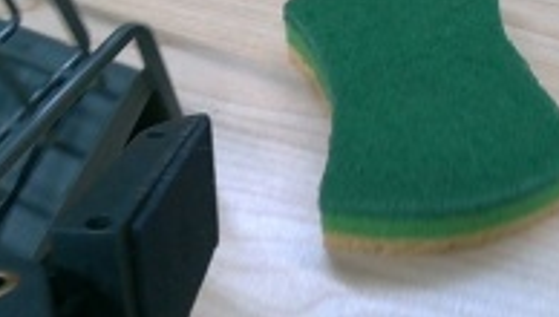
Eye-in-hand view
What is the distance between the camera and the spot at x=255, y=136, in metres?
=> That's 0.216 m.
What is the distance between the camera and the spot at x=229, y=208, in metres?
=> That's 0.201 m.
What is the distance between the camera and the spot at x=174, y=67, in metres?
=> That's 0.240 m.
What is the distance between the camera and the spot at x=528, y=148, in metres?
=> That's 0.167 m.
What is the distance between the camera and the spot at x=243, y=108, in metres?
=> That's 0.225 m.
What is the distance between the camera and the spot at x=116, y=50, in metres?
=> That's 0.162 m.
